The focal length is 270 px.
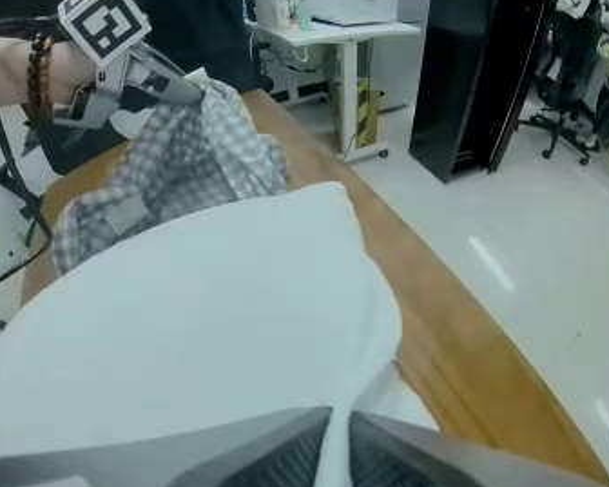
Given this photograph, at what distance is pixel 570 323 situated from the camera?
0.82 m

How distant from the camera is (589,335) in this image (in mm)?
765

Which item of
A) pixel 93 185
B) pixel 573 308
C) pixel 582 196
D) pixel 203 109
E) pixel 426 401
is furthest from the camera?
pixel 582 196

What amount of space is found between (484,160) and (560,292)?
86.0 centimetres

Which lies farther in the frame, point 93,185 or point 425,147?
point 425,147

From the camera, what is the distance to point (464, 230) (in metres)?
1.20

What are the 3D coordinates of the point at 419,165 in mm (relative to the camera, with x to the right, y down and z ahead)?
(667, -474, 1536)

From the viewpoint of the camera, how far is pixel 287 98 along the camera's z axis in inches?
84.10

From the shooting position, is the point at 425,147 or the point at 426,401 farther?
the point at 425,147

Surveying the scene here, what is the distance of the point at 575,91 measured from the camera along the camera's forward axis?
3.724ft

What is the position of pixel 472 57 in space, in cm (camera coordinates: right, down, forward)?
(65.3, -79.0, 91.1)

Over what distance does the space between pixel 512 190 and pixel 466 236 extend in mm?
515

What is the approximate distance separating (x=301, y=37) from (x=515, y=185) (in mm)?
1377

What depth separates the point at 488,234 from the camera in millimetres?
1170

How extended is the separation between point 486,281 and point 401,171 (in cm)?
79.9

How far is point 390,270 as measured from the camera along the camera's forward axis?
304 mm

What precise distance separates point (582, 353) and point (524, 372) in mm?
1084

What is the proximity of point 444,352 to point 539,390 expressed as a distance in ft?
0.35

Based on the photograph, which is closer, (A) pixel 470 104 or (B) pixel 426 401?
(B) pixel 426 401

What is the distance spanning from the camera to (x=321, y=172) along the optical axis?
429 mm

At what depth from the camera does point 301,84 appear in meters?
2.08

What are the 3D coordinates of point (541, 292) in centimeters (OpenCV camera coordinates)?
(102.3, 19.6, 93.7)

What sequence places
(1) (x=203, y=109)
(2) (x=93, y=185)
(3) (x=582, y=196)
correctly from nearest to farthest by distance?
(1) (x=203, y=109) → (2) (x=93, y=185) → (3) (x=582, y=196)
